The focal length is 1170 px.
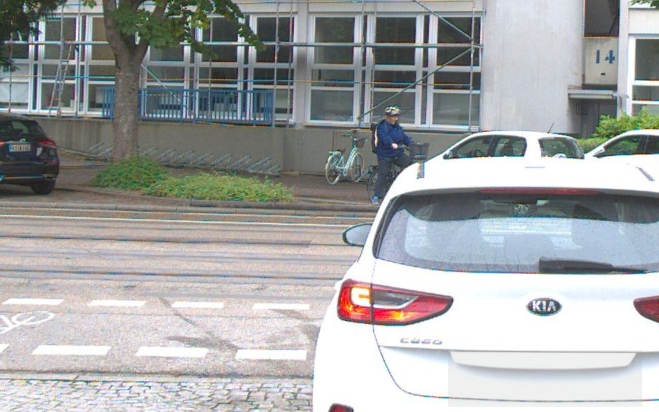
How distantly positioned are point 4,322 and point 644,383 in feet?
21.4

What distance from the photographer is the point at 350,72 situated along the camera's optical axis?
34535 millimetres

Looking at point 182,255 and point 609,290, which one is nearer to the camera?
point 609,290

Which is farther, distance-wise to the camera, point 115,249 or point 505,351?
point 115,249

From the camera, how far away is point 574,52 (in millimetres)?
35760

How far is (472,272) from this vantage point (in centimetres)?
426

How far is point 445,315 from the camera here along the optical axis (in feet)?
14.1

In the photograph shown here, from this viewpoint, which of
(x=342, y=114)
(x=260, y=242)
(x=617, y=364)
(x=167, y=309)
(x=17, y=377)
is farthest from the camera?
(x=342, y=114)

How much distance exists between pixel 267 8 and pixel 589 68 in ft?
34.9

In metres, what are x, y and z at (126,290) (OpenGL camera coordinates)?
(-1.86, -0.73, -11.18)

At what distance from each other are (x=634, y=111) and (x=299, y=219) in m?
19.5

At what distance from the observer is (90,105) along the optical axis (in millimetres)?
36040

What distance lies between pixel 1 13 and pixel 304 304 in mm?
17312

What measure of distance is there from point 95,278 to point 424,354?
25.8ft

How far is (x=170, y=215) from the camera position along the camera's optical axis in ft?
62.5

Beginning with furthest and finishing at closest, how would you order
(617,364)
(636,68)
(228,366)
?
(636,68) → (228,366) → (617,364)

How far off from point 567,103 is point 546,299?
105ft

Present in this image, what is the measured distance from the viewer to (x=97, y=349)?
8824 millimetres

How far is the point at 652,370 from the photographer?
4173mm

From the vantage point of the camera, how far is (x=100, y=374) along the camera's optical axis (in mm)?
8237

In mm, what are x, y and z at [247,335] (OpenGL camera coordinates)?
(-619, -945, -9255)

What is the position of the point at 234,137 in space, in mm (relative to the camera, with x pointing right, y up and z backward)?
(-2494, 1751, -31461)

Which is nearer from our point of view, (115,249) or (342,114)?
(115,249)
